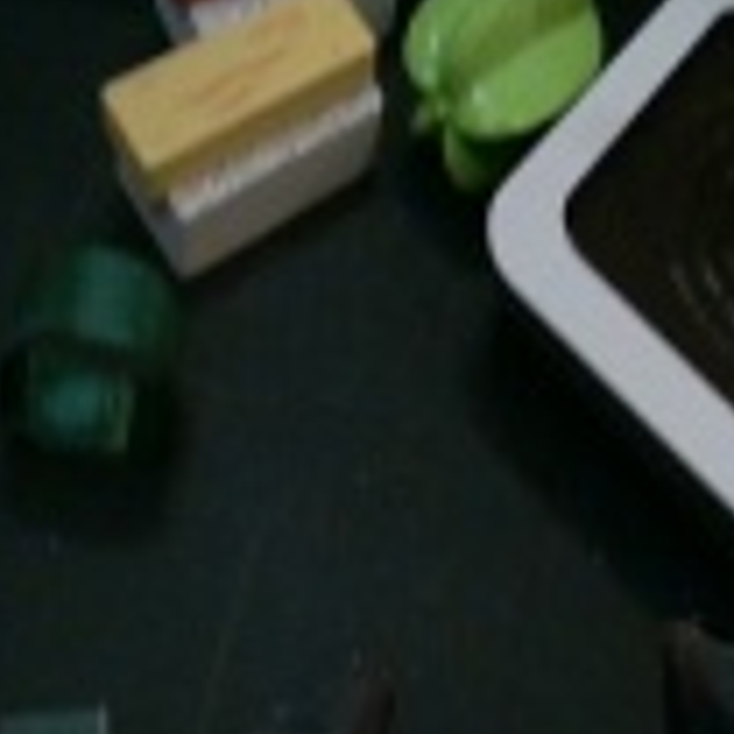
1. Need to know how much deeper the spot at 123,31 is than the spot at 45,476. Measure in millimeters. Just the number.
67
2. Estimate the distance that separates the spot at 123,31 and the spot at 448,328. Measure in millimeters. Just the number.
121
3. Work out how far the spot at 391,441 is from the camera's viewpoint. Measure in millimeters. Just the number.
300
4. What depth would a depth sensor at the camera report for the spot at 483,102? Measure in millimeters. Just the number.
320
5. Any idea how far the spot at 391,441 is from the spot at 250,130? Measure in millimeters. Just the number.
73
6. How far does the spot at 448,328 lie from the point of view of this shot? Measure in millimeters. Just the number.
318
